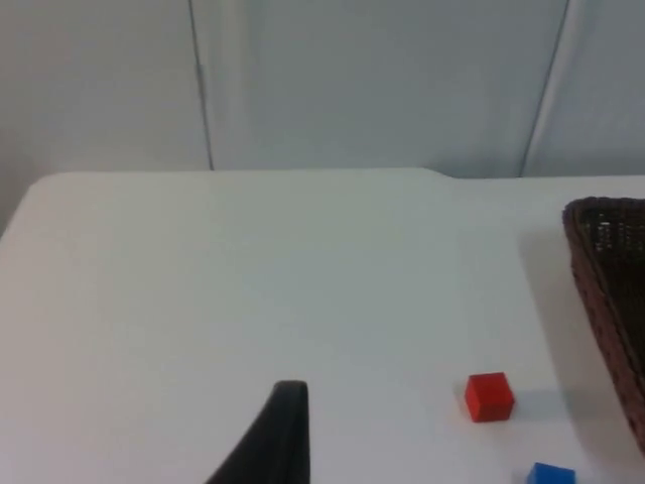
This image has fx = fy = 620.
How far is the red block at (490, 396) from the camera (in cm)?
49.9
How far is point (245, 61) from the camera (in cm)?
68.1
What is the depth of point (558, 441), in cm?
49.9
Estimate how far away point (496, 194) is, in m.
0.751
